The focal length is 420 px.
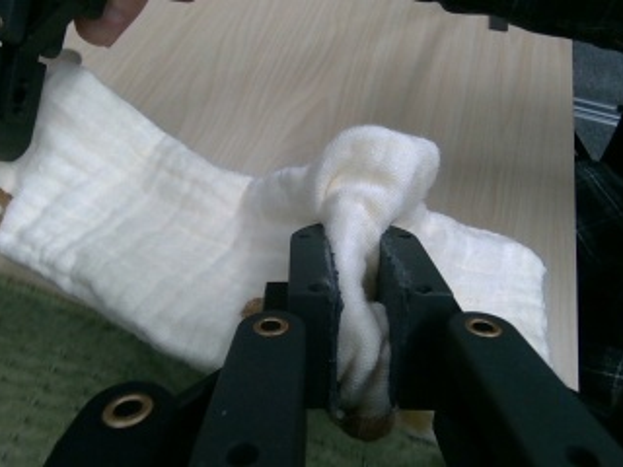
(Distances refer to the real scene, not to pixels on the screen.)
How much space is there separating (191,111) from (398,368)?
375mm

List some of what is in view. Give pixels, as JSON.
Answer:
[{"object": "cloth", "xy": [193, 242]}]

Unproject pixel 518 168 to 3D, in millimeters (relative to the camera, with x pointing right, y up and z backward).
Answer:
(186, 59, -377)

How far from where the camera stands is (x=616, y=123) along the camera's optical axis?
1419 millimetres

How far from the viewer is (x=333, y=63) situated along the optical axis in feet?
1.461

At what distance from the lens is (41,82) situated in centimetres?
14.9

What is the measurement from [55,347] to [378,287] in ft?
0.865

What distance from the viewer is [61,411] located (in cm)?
26.0

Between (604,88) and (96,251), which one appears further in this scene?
(604,88)

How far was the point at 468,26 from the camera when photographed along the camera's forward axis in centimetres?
48.5

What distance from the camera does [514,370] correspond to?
0.199 ft

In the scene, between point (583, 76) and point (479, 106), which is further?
point (583, 76)

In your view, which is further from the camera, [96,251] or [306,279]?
[96,251]

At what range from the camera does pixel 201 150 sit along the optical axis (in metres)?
0.377

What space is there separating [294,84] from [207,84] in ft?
0.288

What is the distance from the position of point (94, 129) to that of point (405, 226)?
4.69 inches

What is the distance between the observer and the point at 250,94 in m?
0.417

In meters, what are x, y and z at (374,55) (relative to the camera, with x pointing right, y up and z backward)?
(0.068, 0.192, -0.453)
